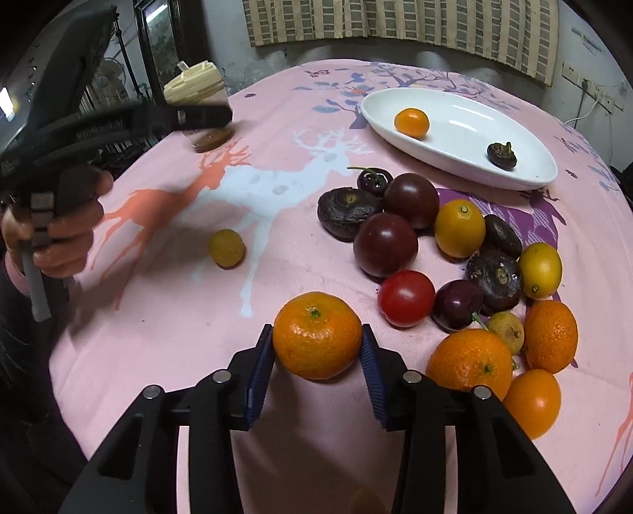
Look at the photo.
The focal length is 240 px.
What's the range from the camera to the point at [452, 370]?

8.5 cm

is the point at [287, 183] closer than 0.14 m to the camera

no

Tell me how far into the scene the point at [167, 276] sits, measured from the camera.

16.8 cm

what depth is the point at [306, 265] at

15.9 cm

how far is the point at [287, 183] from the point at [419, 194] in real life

12.0 cm

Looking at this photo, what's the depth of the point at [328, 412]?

10.7 cm

